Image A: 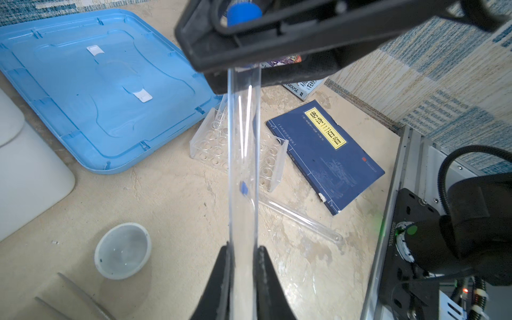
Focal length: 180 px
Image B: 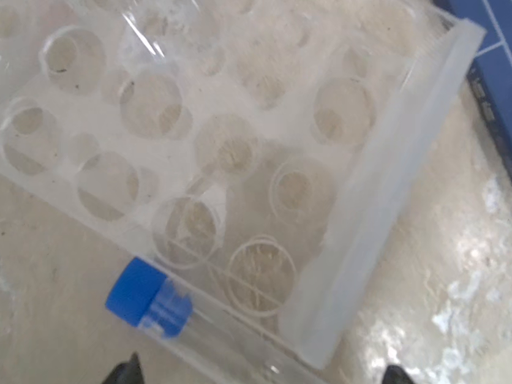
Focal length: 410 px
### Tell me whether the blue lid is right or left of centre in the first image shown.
Left.

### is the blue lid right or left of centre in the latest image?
Left.

